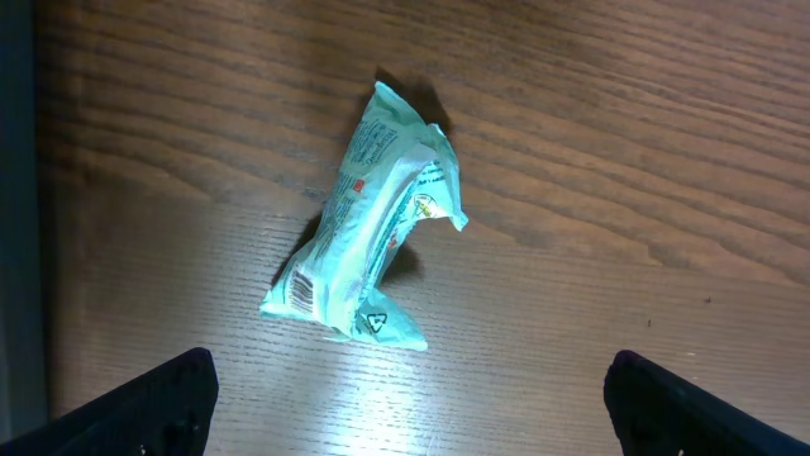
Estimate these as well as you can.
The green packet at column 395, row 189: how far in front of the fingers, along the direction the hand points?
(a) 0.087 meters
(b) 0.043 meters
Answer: a
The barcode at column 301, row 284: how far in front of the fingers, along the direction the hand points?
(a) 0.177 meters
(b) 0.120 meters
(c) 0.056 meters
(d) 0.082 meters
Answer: d
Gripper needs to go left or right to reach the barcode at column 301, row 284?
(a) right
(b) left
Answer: b
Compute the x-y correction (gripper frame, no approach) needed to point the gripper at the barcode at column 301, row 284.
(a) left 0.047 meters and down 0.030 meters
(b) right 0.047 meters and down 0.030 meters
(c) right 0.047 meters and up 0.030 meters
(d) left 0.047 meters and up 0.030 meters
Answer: a
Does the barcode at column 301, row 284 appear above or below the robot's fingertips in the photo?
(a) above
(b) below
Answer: a
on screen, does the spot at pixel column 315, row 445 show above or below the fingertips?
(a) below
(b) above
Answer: a
